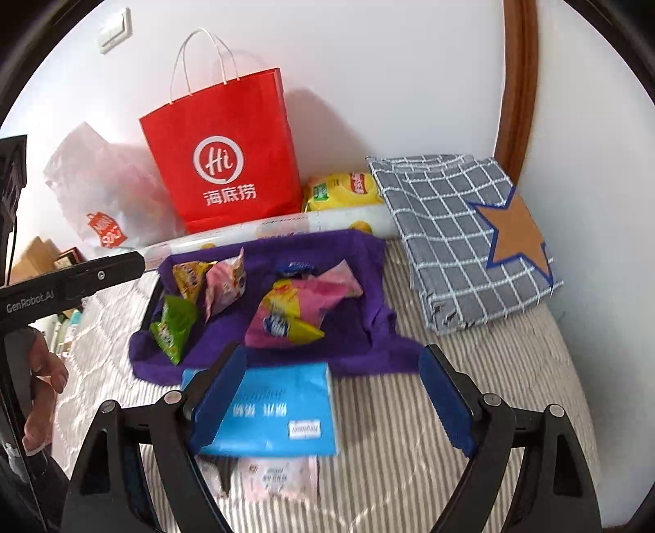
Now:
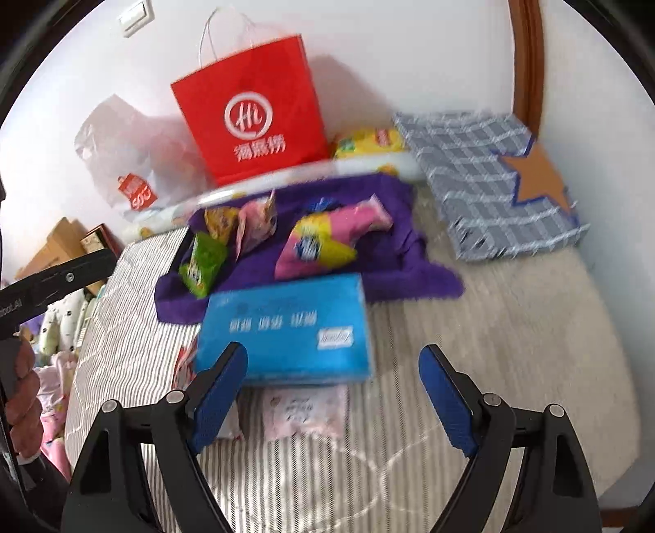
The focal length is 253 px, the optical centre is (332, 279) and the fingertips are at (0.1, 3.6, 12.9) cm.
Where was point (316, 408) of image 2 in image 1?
[290, 477]
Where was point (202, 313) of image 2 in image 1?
[177, 381]
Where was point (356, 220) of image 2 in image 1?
[326, 293]
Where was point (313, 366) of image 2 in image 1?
[286, 449]
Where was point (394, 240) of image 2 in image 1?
[364, 314]
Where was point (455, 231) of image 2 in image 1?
[427, 302]
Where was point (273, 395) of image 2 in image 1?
[251, 463]
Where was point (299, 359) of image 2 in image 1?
[273, 444]
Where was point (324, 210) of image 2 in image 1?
[293, 275]
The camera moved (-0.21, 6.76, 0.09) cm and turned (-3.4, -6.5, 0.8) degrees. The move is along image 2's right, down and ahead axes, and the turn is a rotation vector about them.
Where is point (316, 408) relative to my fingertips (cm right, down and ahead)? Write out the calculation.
Match in image 1: (290, 477)
Lens distortion: too large to triangulate
Depth ≈ 19.4 cm
Right of the camera ≈ -1.4 cm
Down from the camera ≈ 10.9 cm
From the fingertips = (right, down, depth) − fingertips = (-1.4, 10.9, 19.4) − (0.1, 3.6, 12.9) = (-1.5, 7.3, 6.5) cm
Between the fingers? no
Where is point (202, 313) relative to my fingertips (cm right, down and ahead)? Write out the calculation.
Match in image 1: (177, 381)
Lens distortion: too large to triangulate
Depth ≈ 27.2 cm
Right of the camera ≈ -15.5 cm
Down from the camera ≈ 4.1 cm
From the fingertips = (right, down, depth) − fingertips = (-15.5, 4.1, 27.2) − (0.1, 3.6, 12.9) = (-15.6, 0.5, 14.3) cm
Between the fingers? no
